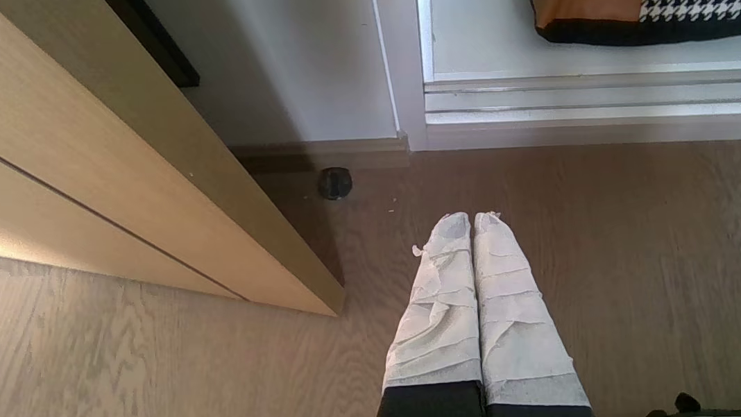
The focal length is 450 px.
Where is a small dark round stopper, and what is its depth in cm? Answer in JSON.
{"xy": [336, 182], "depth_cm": 81.9}
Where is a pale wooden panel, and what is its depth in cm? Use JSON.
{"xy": [116, 202], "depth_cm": 36.8}
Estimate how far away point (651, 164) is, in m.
0.82
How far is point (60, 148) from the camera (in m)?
0.29
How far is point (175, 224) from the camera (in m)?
0.40
